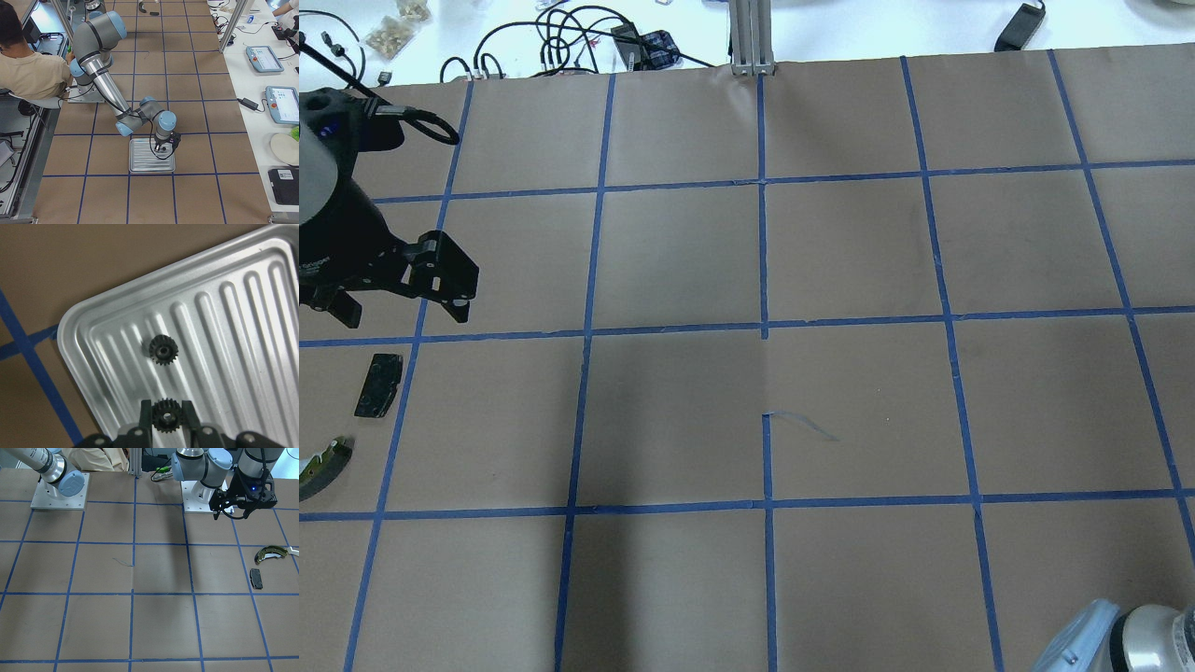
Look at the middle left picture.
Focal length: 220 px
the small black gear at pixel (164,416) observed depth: 158 mm
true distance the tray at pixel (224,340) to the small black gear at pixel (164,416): 75 mm
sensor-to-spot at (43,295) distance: 154 mm
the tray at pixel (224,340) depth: 172 mm
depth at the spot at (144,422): 127 mm
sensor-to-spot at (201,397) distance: 182 mm
